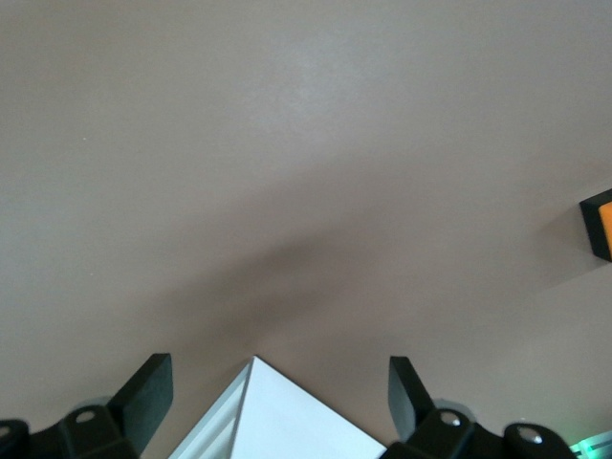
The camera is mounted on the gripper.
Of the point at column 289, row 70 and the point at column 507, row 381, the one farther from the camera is the point at column 507, row 381.
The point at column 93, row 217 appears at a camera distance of 17 in.
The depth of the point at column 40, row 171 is 17 in.
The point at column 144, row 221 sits 18 in from the camera.
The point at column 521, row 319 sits 19 in from the camera.
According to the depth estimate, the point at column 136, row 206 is 17 in from the camera.
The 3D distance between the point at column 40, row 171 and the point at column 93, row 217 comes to 3 in.
